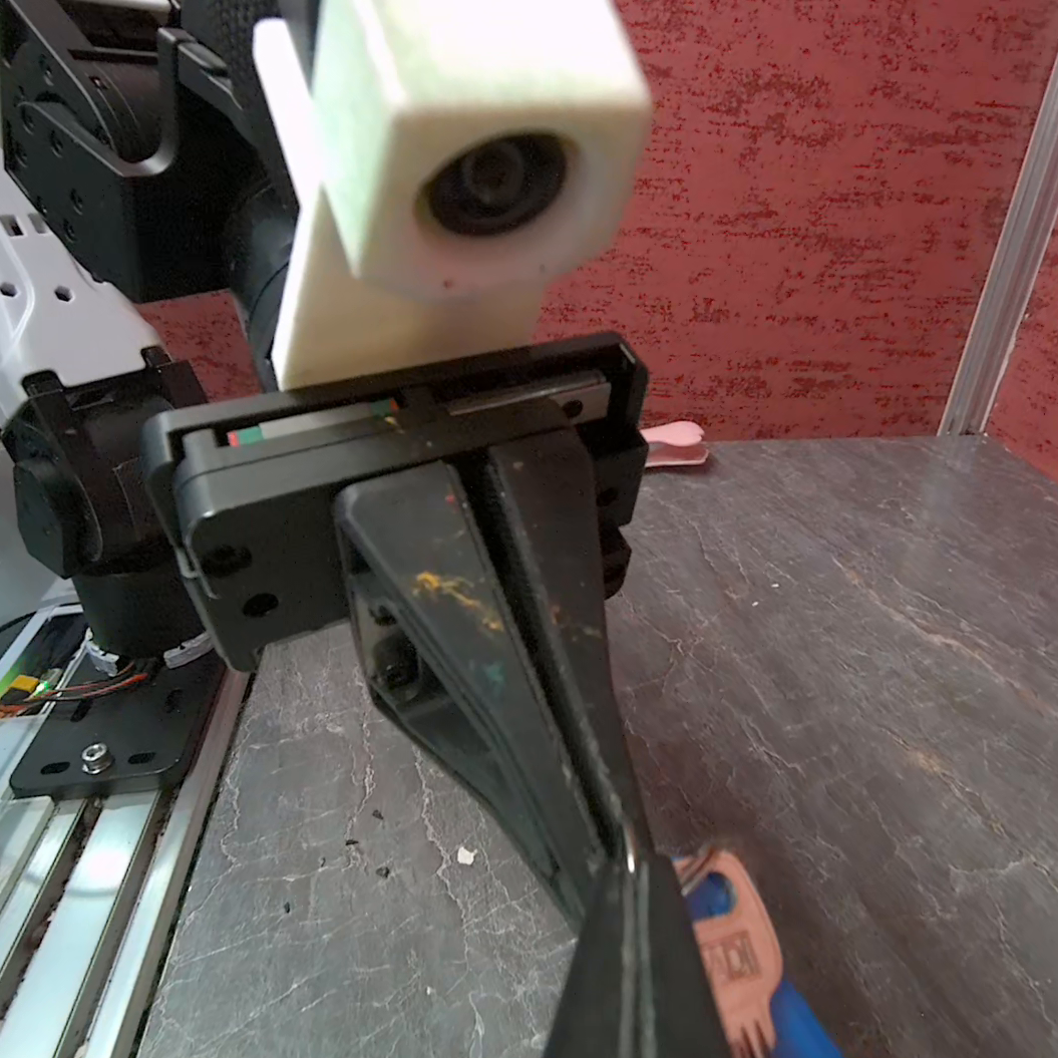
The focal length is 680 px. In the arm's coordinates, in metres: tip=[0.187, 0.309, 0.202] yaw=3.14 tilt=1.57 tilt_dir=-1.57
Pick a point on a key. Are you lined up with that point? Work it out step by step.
Key: pixel (742, 965)
Going straight down, the gripper lands: below the image
Offset right in the image ~ 0.018 m
Offset up in the image ~ -0.002 m
Image right, in the arm's axes = (cos(yaw), sin(yaw)) = (cos(3.14), sin(3.14)) = (-1.000, 0.002)
Image up, in the arm's axes = (-sin(yaw), cos(yaw)) = (-0.002, -1.000)
Move = offset right * image right + offset up * image up = 0.018 * (-1.000, 0.002) + (-0.002) * (-0.002, -1.000) = (-0.018, 0.002) m
Target = tip + move = (0.187, 0.309) + (-0.018, 0.002) = (0.169, 0.311) m
Length of the move = sqrt((-0.018)**2 + 0.002**2) = 0.018 m
Lined up (within 0.02 m)? 0.018 < 0.02, so yes
